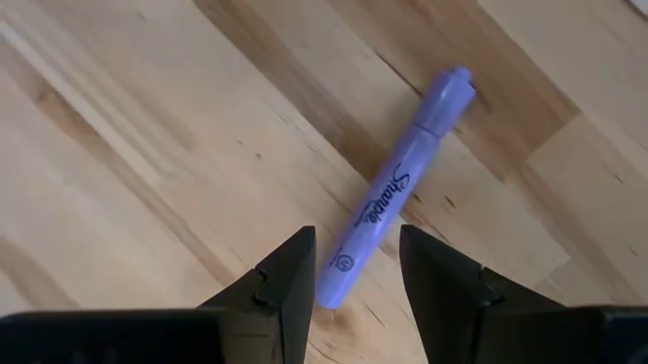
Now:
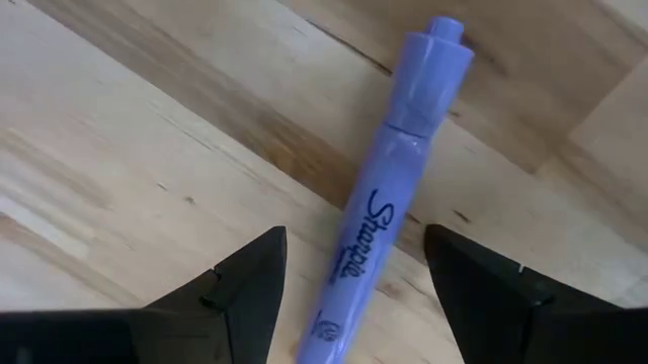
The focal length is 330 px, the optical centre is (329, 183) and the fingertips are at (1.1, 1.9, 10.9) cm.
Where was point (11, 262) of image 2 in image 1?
[95, 180]
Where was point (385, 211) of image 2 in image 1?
[404, 179]
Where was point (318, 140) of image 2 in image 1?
[363, 130]
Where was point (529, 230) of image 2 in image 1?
[493, 220]
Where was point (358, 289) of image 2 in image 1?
[373, 233]
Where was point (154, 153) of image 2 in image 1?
[244, 118]
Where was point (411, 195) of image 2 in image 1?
[422, 173]
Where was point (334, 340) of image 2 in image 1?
[347, 271]
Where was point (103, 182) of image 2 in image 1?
[196, 131]
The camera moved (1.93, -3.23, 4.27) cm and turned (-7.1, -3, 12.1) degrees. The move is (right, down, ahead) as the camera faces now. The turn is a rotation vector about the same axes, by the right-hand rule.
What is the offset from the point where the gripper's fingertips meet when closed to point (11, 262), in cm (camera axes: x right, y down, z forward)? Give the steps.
In image 1: (95, 180)
Lens distortion: small
Without the rotation = (95, 180) rotated by (7.1, 3, -12.1) degrees = (120, 186)
Disparity in x = 120 − 11 = 109 px
Pixels from centre = 120 − 329 = -209 px
Depth = (focal length × move right − pixels from centre × move ahead) ÷ disparity = (330 × 1.93 − (-209) × 4.27) ÷ 109 = (636.9 − (-892.43)) ÷ 109 = 1529.33 ÷ 109 = 14.0 cm
Right of the camera ≈ -13.7 cm
Down from the camera ≈ 3.4 cm
From the fingertips = (right, down, depth) − fingertips = (-13.7, 3.4, 14.0) − (1.1, 1.9, 10.9) = (-14.8, 1.5, 3.1) cm
Would the fingertips close on that exact spot? no
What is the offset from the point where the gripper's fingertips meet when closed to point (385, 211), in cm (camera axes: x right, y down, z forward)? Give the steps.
In image 1: (404, 179)
Lens distortion: small
Without the rotation = (404, 179) rotated by (7.1, 3, -12.1) degrees = (416, 120)
Disparity in y = 120 − 211 = -91 px
Pixels from centre = 120 − 183 = -63 px
Depth = (focal length × move down − pixels from centre × move ahead) ÷ disparity = (330 × (-3.23) − (-63) × 4.27) ÷ (-91) = (-1065.9 − (-269.01)) ÷ (-91) = -796.89 ÷ (-91) = 8.8 cm
Right of the camera = (x − centre x) × depth ÷ focal length = (385 − 329) × 8.8 ÷ 330 = 1.5 cm
Down from the camera = (y − centre y) × depth ÷ focal length = (211 − 183) × 8.8 ÷ 330 = 0.7 cm
From the fingertips = (right, down, depth) − fingertips = (1.5, 0.7, 8.8) − (1.1, 1.9, 10.9) = (0.4, -1.2, -2.1) cm
Would the fingertips close on that exact spot? maybe
